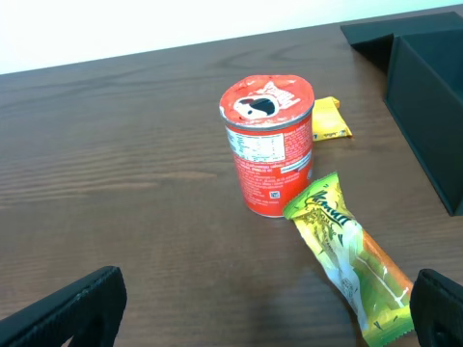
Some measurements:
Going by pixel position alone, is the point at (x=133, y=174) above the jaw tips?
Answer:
yes
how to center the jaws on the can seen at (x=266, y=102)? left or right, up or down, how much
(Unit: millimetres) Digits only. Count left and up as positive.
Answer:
(-1, 19)
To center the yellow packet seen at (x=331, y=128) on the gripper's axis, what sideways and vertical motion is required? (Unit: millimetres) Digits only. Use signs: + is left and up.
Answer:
(-70, -32)
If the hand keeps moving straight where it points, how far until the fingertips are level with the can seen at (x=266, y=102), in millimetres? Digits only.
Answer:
152
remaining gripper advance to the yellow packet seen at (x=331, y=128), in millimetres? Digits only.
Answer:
252
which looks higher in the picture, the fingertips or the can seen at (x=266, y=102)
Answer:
the can seen at (x=266, y=102)
